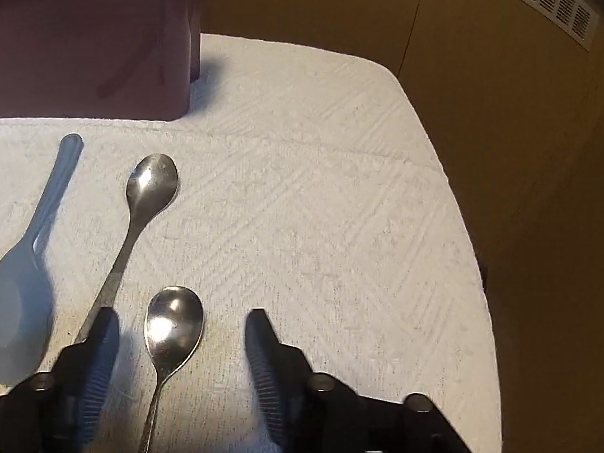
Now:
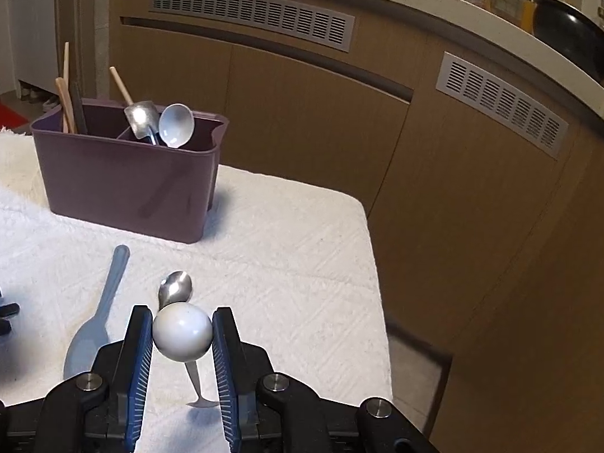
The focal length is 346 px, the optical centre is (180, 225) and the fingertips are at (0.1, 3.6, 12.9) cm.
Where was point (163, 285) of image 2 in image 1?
[132, 180]
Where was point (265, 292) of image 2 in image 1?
[293, 175]
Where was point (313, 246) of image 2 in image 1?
[347, 116]
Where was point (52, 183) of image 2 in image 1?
out of view
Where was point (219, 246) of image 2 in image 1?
[215, 119]
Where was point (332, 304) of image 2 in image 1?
[393, 192]
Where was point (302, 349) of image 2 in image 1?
[366, 262]
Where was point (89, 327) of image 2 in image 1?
[15, 256]
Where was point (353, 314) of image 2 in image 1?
[424, 206]
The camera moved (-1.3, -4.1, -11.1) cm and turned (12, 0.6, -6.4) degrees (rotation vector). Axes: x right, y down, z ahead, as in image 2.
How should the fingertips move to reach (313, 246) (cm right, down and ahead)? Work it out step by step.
Same point in image 1: (347, 116)
Lens distortion: too large to triangulate
Depth by eye: about 35.2 cm
Right of the camera: about 14.3 cm
Down from the camera: about 2.3 cm
Offset = (right, down, depth) - fingertips = (14.3, 2.3, 35.2) - (0.1, 3.6, 12.9) = (14.2, -1.3, 22.3) cm
Is that point where the fingertips would close? no
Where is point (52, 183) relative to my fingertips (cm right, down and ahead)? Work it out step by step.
Same point in image 1: out of view, so can't triangulate
Depth by eye: about 34.6 cm
Right of the camera: about -13.5 cm
Down from the camera: about -4.4 cm
Offset = (right, down, depth) - fingertips = (-13.5, -4.4, 34.6) - (0.1, 3.6, 12.9) = (-13.6, -8.0, 21.7) cm
Is that point where the fingertips would close? no
